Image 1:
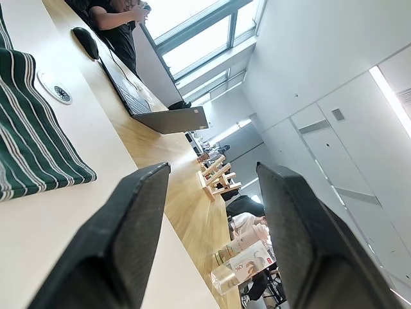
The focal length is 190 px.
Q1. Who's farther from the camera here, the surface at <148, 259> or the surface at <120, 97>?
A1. the surface at <120, 97>

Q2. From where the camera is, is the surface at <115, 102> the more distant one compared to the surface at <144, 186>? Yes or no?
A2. yes

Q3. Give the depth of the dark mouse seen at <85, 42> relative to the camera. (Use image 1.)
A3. 55.6 cm

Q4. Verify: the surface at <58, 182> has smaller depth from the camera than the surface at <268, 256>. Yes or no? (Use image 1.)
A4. yes

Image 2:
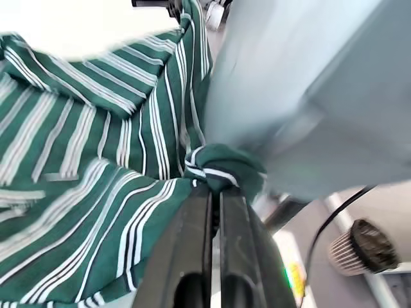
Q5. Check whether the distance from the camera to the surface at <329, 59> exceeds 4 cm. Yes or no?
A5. yes

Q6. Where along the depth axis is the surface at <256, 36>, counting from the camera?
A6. 10.7 cm

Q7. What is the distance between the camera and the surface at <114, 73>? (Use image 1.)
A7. 66.4 cm

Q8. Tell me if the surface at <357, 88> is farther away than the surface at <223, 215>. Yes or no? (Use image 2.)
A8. yes

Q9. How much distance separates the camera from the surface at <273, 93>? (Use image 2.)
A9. 11.2 cm

